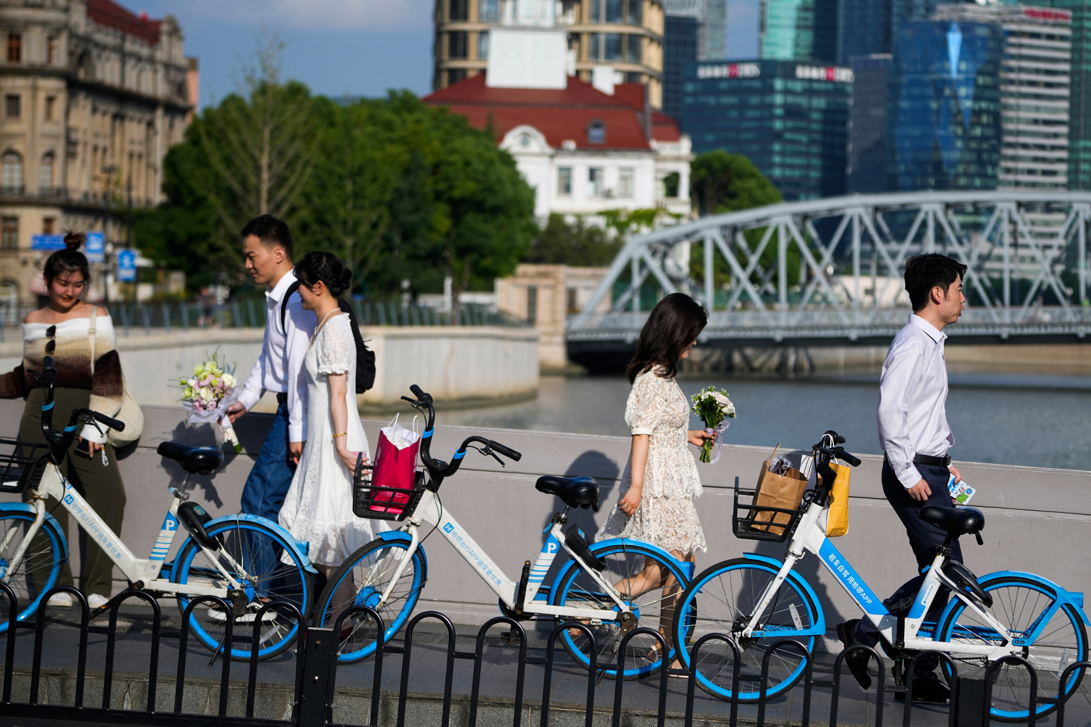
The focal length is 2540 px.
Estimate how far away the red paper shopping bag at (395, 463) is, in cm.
1016.4
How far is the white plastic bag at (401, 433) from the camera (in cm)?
1019.5
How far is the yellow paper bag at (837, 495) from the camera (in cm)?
1013.3
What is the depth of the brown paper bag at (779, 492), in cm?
1003.1
